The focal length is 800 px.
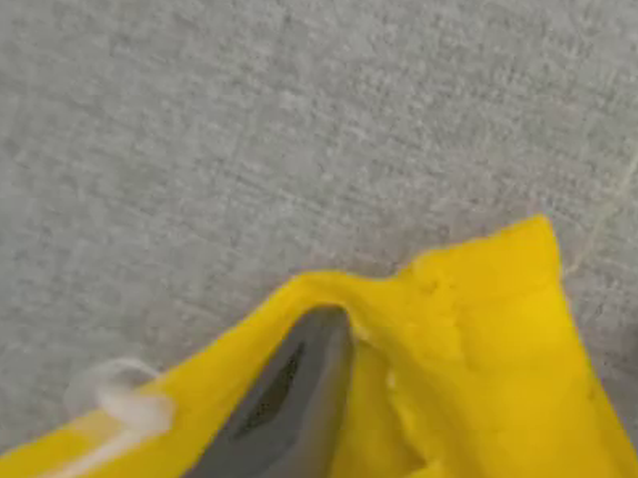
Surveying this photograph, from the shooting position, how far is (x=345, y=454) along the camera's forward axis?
0.313 feet

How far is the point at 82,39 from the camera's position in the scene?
0.10 metres

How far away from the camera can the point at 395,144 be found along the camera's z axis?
9.7 centimetres

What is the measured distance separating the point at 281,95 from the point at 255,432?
0.134 ft

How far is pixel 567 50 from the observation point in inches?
3.74

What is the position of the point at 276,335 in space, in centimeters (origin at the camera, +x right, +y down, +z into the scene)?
(-0.5, 1.2, 9.7)

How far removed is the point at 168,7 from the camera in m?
0.10

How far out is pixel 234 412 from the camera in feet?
0.29

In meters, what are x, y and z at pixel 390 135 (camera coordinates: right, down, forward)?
(0.009, -0.012, 0.097)

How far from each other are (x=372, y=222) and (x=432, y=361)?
18mm

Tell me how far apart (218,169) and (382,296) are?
25 mm

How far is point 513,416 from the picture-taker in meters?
0.09

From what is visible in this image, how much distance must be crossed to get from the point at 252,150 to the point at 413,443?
4.0cm

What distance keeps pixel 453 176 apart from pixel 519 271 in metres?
0.01

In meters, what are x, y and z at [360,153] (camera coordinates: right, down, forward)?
(0.005, -0.010, 0.098)

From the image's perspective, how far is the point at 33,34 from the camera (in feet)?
0.35

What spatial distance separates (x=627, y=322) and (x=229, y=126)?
0.05 meters

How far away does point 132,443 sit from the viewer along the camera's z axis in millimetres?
98
